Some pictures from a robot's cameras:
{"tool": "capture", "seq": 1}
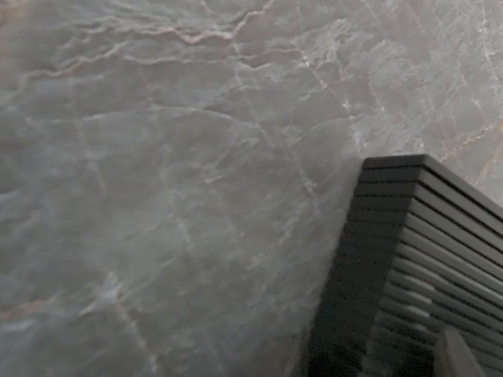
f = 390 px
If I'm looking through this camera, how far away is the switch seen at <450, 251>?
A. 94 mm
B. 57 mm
A.

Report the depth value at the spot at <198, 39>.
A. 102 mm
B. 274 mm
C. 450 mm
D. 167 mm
A.

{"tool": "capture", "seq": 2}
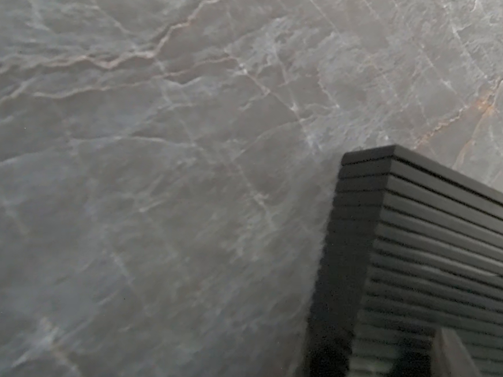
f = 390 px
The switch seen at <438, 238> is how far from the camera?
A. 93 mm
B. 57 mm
A.

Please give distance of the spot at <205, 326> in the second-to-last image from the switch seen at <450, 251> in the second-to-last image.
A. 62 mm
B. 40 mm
A.

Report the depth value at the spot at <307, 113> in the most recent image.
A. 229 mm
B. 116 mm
B.

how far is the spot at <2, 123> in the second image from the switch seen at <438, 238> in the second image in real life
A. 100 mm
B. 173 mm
A.

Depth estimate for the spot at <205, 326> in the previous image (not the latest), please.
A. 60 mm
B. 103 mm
B.

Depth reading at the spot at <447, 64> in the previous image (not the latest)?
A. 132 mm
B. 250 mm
A.

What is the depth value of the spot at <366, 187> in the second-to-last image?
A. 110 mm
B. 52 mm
A.

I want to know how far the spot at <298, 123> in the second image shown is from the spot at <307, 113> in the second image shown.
4 mm.

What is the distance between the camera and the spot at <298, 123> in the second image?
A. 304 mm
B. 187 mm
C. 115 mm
C.

